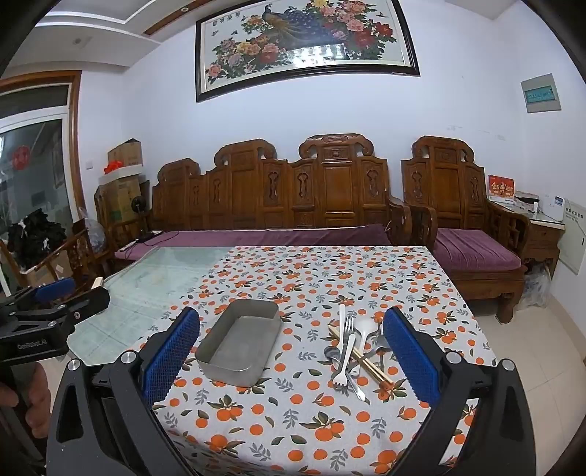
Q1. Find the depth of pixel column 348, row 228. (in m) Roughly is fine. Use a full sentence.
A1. In camera coordinates, pixel column 348, row 228 has a depth of 1.43 m.

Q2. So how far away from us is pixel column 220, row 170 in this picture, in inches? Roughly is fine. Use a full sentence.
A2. The estimated depth of pixel column 220, row 170 from the camera is 67 in.

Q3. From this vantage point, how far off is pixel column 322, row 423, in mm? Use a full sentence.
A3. Pixel column 322, row 423 is at a depth of 268 mm.

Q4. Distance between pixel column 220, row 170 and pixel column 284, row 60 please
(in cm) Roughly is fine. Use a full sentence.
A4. The Euclidean distance from pixel column 220, row 170 to pixel column 284, row 60 measures 103 cm.

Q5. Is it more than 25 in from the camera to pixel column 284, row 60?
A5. yes

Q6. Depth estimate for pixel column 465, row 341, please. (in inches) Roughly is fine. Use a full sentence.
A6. Relative to the camera, pixel column 465, row 341 sits at a depth of 14 in.

